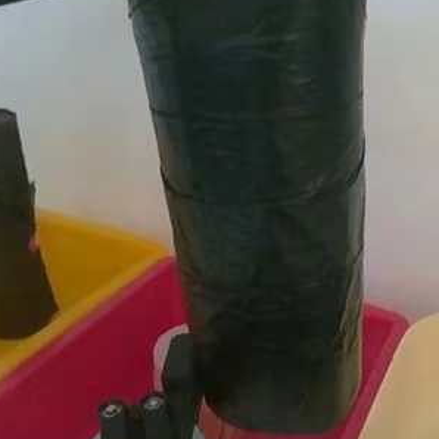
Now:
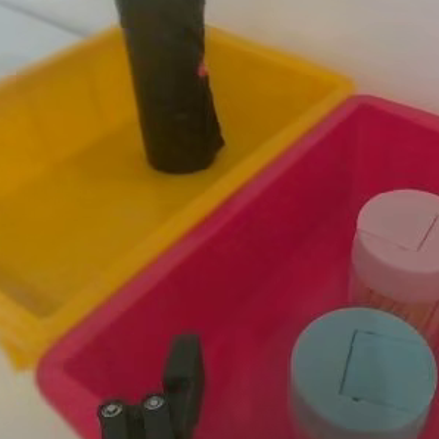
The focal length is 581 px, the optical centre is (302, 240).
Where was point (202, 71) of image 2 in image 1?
[33, 246]
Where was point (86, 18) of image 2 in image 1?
out of view
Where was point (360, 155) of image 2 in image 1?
[175, 307]
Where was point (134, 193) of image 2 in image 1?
out of view
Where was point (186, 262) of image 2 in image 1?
[2, 401]
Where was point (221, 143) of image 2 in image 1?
[55, 309]
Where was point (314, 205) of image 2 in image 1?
[134, 351]
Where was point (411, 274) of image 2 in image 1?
hidden
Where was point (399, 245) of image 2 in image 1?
hidden
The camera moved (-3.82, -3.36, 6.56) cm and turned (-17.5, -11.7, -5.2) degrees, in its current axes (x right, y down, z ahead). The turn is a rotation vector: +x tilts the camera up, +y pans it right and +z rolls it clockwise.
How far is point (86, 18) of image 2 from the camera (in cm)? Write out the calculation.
In image 1: out of view, so can't triangulate
Depth by eye ≈ 52.6 cm
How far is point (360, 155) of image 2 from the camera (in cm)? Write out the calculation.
In image 1: (175, 307)
Lens distortion: small
Corrected for the turn = (175, 307) rotated by (17.5, 11.7, 5.2) degrees = (298, 122)
Parallax in x = 298 - 360 = -62 px
Pixels from centre = 298 - 302 = -4 px
Depth = (focal length × move right - pixels from centre × move ahead) / parallax = (581 × (-3.82) - (-4) × 6.56) / (-62) = (-2219.42 - (-26.24)) / (-62) = -2193.18 / (-62) = 35.4 cm
